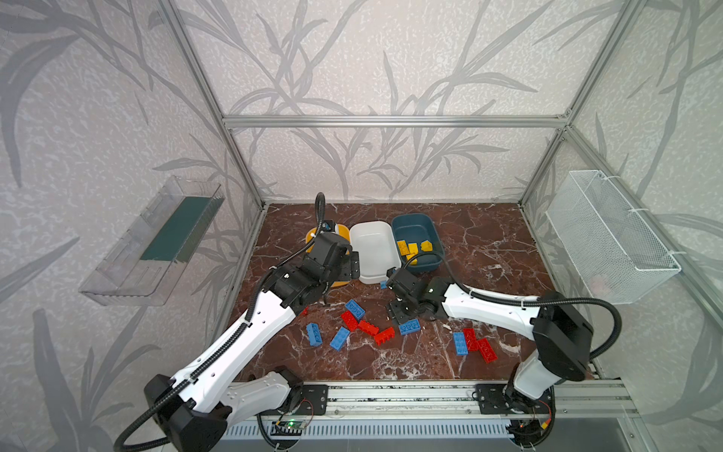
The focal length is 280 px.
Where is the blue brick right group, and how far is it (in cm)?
(460, 341), 83.9 cm
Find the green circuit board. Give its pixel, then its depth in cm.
(293, 427), 71.1 cm
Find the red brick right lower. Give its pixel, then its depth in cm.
(488, 353), 81.3 cm
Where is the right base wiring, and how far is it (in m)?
(533, 430), 0.717 m
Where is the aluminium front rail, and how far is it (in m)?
(574, 398), 0.762 m
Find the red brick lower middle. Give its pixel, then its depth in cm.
(384, 336), 83.6 cm
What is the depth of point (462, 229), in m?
1.14
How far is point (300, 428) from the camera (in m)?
0.72
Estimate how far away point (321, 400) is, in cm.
74.4
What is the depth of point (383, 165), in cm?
113.0
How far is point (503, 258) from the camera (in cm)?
104.7
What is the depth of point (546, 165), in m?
1.08
